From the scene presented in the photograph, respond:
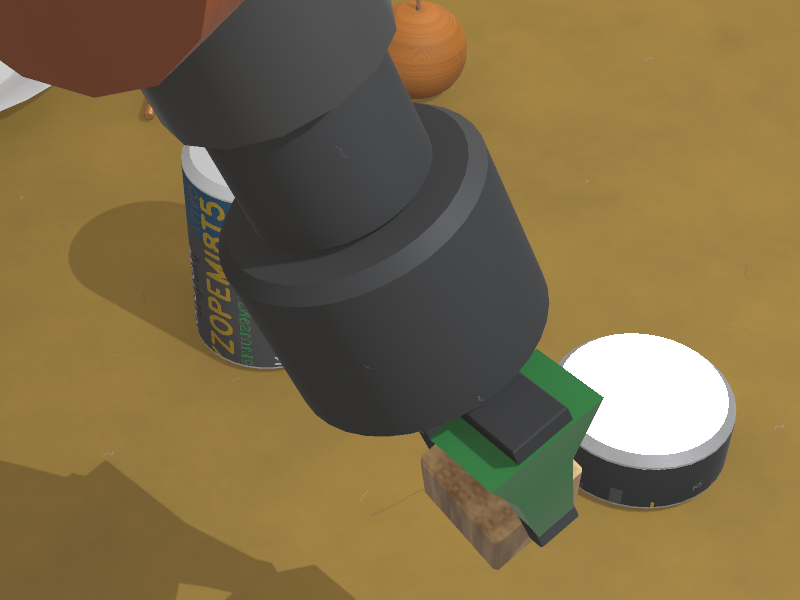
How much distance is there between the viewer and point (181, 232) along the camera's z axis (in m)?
0.82

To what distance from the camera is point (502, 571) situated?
65.7cm

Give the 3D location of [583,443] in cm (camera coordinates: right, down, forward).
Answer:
(8.1, 6.3, 67.0)

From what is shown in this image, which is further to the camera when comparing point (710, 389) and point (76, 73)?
point (710, 389)

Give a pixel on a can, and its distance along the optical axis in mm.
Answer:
(651, 420), 677 mm

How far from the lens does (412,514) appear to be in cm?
67.9

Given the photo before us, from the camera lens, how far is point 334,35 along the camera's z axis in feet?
1.20

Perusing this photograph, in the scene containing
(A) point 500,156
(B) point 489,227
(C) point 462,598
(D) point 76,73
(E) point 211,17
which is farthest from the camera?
(A) point 500,156

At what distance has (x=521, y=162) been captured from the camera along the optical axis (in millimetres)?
874

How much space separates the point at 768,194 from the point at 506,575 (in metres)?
0.31

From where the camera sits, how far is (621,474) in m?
0.67

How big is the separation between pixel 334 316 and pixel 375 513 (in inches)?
11.41

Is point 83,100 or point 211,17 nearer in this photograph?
point 211,17

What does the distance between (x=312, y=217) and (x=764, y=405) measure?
39.7cm

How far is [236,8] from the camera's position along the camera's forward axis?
349 millimetres

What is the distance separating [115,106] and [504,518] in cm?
50.0

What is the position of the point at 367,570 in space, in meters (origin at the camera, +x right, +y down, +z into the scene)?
(-0.014, 0.116, 0.656)

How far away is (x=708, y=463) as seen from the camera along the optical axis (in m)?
0.67
